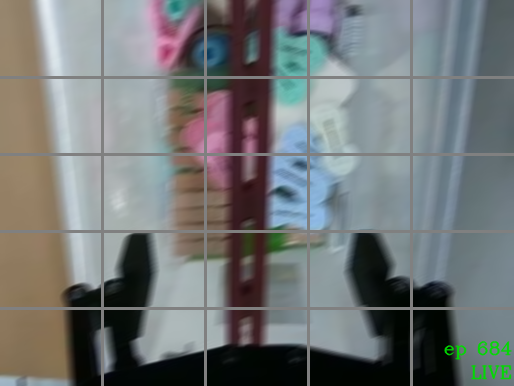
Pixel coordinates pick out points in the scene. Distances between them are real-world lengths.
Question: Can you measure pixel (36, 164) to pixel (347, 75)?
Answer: 11.6 inches.

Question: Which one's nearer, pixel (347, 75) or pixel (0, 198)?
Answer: Pixel (347, 75).

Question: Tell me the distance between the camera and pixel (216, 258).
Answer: 15.0 inches.

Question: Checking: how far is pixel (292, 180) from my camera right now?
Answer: 13.8 inches.

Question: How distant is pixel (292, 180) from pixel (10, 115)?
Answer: 10.6 inches.

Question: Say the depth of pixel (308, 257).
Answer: 15.6 inches.

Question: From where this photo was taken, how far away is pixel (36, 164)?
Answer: 16.7 inches.

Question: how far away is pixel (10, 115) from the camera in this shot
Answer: 16.1 inches.

